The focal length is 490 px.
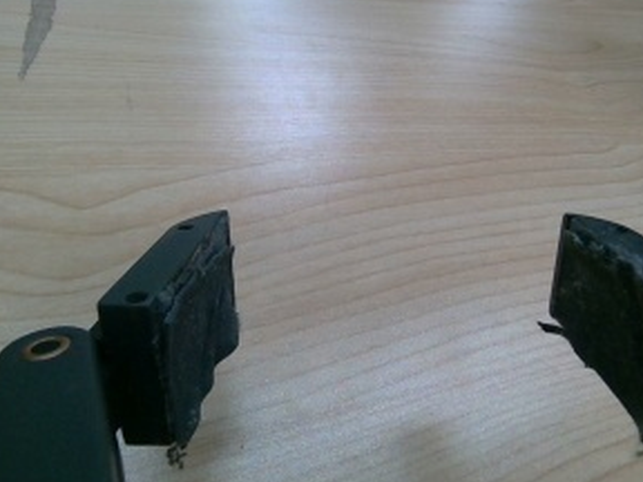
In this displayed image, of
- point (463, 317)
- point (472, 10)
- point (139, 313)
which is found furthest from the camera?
point (472, 10)

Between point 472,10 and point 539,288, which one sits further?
point 472,10

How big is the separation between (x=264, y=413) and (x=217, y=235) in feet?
0.16

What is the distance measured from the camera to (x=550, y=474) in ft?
0.38

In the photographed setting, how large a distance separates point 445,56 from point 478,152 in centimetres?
7.4

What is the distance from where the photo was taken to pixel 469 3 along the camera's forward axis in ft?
0.95

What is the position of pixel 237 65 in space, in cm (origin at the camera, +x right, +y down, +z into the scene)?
(-3.4, -7.3, 20.1)

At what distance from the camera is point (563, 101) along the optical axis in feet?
0.77

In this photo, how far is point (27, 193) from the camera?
0.14m

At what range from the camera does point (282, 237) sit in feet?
0.48

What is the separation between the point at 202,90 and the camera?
0.611 feet

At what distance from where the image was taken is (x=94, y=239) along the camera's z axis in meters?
0.14

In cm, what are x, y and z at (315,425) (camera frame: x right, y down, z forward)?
(-0.1, 4.3, 11.3)

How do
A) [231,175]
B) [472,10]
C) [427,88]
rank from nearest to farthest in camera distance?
[231,175]
[427,88]
[472,10]

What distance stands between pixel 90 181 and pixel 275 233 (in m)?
0.06

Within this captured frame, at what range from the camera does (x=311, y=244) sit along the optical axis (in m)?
0.15

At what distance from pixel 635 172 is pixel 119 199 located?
0.676ft

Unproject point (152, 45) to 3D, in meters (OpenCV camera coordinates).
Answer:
(-0.068, -0.080, 0.200)

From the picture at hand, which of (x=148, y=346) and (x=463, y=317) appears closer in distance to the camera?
(x=148, y=346)

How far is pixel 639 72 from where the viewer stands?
272 millimetres

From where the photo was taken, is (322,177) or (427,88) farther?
(427,88)

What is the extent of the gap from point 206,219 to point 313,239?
0.195 feet
